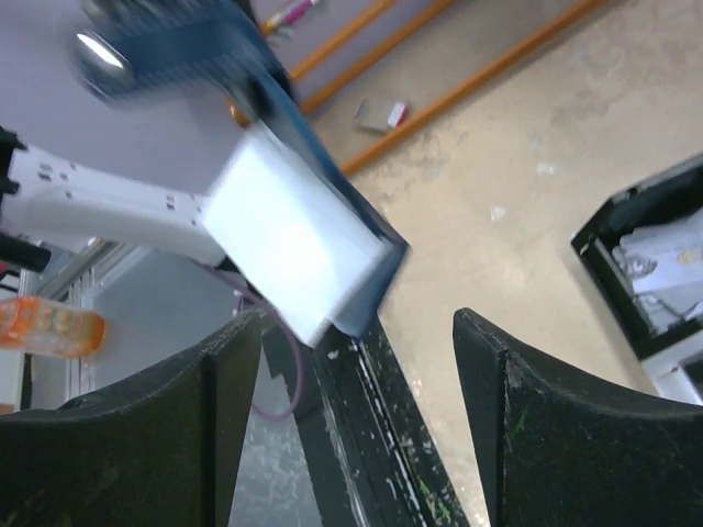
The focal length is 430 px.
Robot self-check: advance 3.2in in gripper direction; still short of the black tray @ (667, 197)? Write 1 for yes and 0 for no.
1
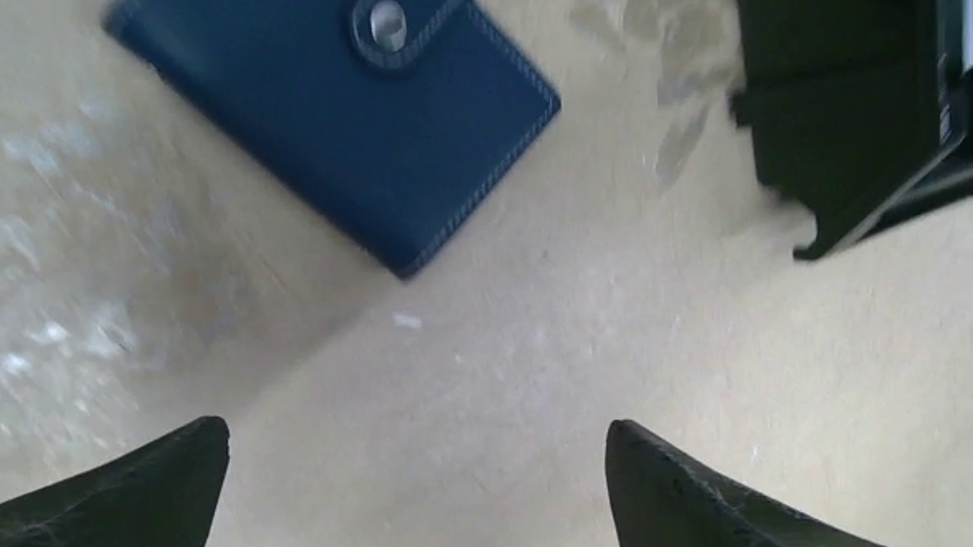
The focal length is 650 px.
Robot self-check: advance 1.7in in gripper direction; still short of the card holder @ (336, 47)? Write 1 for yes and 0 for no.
1
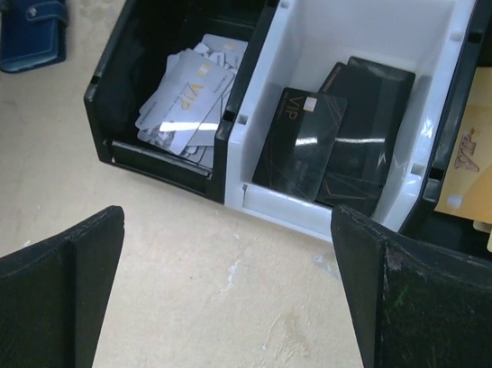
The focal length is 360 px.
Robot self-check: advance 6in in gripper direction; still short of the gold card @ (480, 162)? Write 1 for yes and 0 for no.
0
